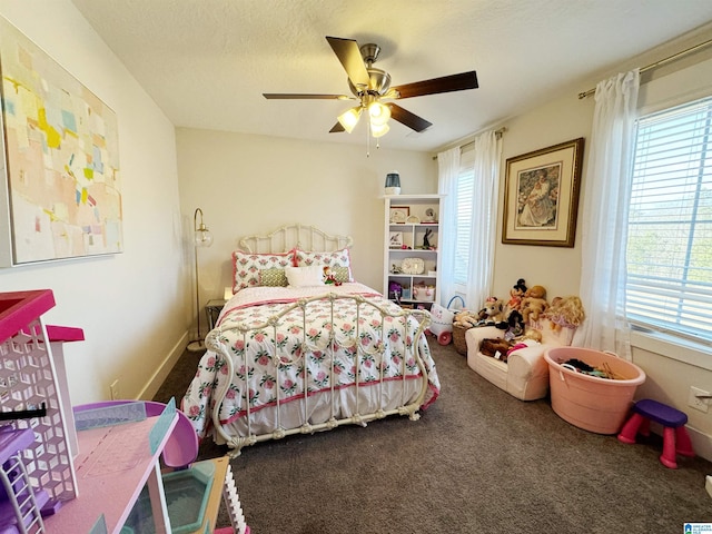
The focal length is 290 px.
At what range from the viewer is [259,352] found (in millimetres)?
1704

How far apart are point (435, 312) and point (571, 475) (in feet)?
6.83

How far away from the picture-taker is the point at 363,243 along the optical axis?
404 cm

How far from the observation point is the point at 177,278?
3.09 metres

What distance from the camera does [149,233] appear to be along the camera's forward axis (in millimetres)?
2400

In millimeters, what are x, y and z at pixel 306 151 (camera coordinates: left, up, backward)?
(625, 1453, -3648)

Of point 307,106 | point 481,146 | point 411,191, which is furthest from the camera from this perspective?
point 411,191

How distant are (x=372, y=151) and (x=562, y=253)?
258cm

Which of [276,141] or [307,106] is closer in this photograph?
[307,106]

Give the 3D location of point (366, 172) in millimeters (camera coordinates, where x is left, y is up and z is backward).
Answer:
(-144, 1278, -3932)

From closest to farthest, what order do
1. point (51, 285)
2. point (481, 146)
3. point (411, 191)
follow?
point (51, 285)
point (481, 146)
point (411, 191)

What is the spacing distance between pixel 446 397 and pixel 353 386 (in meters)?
0.91

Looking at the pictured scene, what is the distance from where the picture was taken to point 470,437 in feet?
6.18

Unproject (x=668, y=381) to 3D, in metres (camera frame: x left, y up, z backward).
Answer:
(-2.01, -0.73, -1.86)

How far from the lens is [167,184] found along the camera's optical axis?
2.89 meters

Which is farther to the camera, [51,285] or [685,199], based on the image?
[685,199]

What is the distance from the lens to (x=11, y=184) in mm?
1042

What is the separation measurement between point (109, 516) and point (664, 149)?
3048mm

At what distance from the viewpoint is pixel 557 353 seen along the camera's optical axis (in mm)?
2268

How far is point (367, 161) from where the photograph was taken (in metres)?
3.92

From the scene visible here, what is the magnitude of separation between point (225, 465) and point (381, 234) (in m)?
3.36

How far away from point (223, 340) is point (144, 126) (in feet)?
6.43

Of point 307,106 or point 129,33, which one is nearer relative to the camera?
point 129,33
